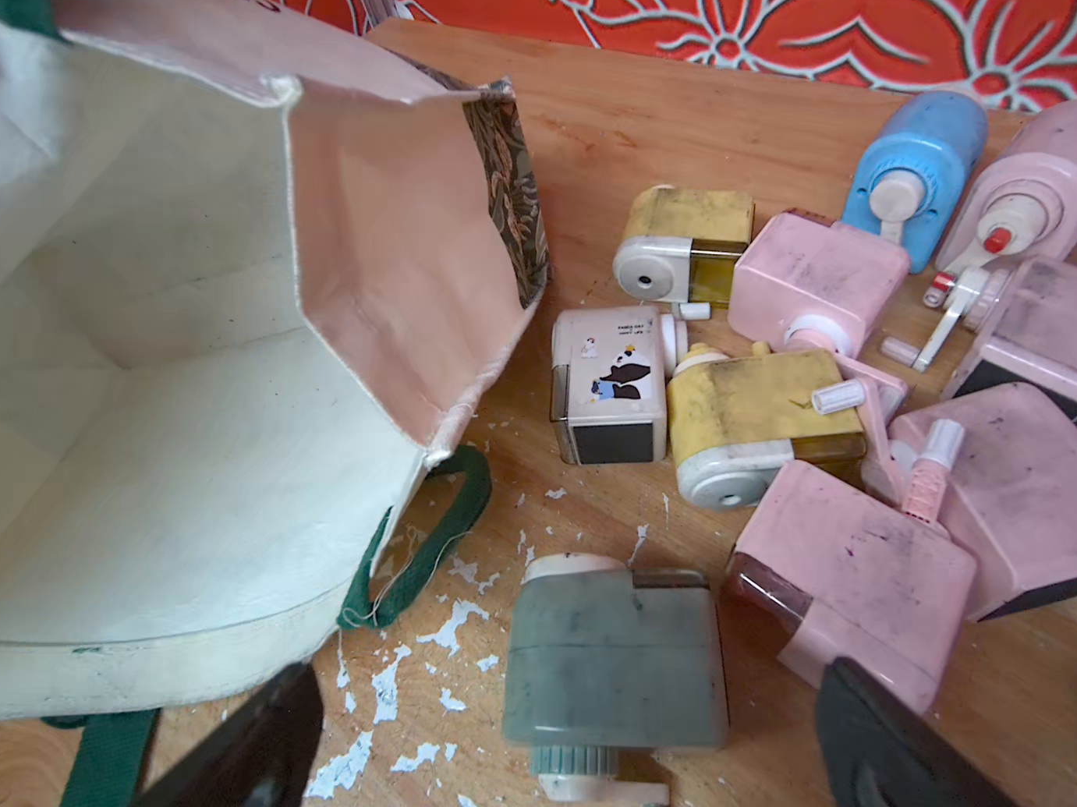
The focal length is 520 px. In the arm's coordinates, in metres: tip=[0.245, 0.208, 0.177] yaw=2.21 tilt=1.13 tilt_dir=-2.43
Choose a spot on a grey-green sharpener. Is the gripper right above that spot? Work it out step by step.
Grey-green sharpener: at (615, 653)
Going straight down, the gripper lands at: (628, 756)
Offset right in the picture ≈ -0.002 m
Offset up in the picture ≈ 0.030 m
Picture right, in the arm's axes = (cos(yaw), sin(yaw)) = (cos(2.21), sin(2.21)) = (-0.597, 0.803)
Picture up, in the arm's axes = (-sin(yaw), cos(yaw)) = (-0.803, -0.597)
Move = offset right × picture right + offset up × picture up = -0.002 × (-0.597, 0.803) + 0.030 × (-0.803, -0.597) = (-0.023, -0.020) m
Target = tip + move = (0.245, 0.208) + (-0.023, -0.020) = (0.222, 0.188) m
Distance to move = √((-0.023)² + (-0.020)²) = 0.030 m
Lined up (within 0.02 m)? 0.030 ≥ 0.02, so no
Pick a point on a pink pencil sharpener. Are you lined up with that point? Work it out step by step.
Pink pencil sharpener: at (855, 575)
Going straight down, the gripper lands at: (628, 756)
Offset right in the picture ≈ 0.091 m
Offset up in the picture ≈ 0.053 m
Picture right, in the arm's axes = (cos(yaw), sin(yaw)) = (cos(2.21), sin(2.21)) = (-0.597, 0.803)
Picture up, in the arm's axes = (-sin(yaw), cos(yaw)) = (-0.803, -0.597)
Move = offset right × picture right + offset up × picture up = 0.091 × (-0.597, 0.803) + 0.053 × (-0.803, -0.597) = (-0.097, 0.041) m
Target = tip + move = (0.245, 0.208) + (-0.097, 0.041) = (0.148, 0.249) m
Distance to move = √((-0.097)² + 0.041²) = 0.105 m
Lined up (within 0.02 m)? 0.105 ≥ 0.02, so no
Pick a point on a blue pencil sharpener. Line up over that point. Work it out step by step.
Blue pencil sharpener: at (922, 156)
Going straight down, the gripper lands at: (628, 756)
Offset right in the picture ≈ 0.181 m
Offset up in the picture ≈ 0.255 m
Picture right, in the arm's axes = (cos(yaw), sin(yaw)) = (cos(2.21), sin(2.21)) = (-0.597, 0.803)
Picture up, in the arm's axes = (-sin(yaw), cos(yaw)) = (-0.803, -0.597)
Move = offset right × picture right + offset up × picture up = 0.181 × (-0.597, 0.803) + 0.255 × (-0.803, -0.597) = (-0.313, -0.007) m
Target = tip + move = (0.245, 0.208) + (-0.313, -0.007) = (-0.068, 0.201) m
Distance to move = √((-0.313)² + (-0.007)²) = 0.313 m
Lined up to begin with (within 0.02 m)? 0.313 ≥ 0.02, so no
